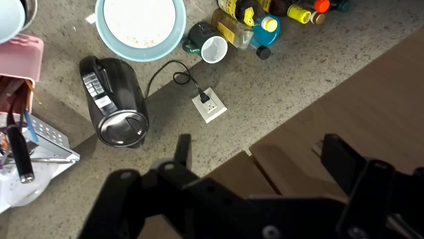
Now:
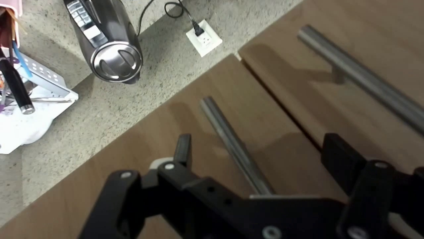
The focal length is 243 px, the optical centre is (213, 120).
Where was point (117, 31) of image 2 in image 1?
[126, 98]
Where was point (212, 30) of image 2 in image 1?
[217, 98]
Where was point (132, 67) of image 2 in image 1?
[138, 133]
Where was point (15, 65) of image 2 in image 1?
[23, 129]
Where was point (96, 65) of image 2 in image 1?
[102, 130]
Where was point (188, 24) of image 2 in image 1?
[194, 90]
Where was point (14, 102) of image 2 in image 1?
[13, 161]
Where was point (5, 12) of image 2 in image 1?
[24, 82]
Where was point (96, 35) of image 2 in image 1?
[106, 104]
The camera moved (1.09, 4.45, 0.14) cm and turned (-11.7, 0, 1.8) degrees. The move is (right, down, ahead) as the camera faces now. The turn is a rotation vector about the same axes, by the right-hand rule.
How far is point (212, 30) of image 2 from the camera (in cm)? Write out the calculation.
Same point in image 1: (217, 98)
Lens distortion: small
Without the rotation = (217, 98) rotated by (11.7, 0, -1.8) degrees = (216, 46)
Parallax in y = 46 − 30 = 16 px
Pixels from centre = 46 − 120 = -74 px
Depth = (focal length × move down − pixels from centre × move ahead) / parallax = (243 × 4.45 − (-74) × 0.14) / 16 = (1081.35 − (-10.36)) / 16 = 1091.71 / 16 = 68.2 cm
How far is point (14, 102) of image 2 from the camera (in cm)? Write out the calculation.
Same point in image 1: (13, 161)
Lens distortion: small
Without the rotation = (13, 161) rotated by (11.7, 0, -1.8) degrees = (17, 117)
Parallax in y = 117 − 102 = 15 px
Pixels from centre = 117 − 120 = -3 px
Depth = (focal length × move down − pixels from centre × move ahead) / parallax = (243 × 4.45 − (-3) × 0.14) / 15 = (1081.35 − (-0.42)) / 15 = 1081.77 / 15 = 72.1 cm
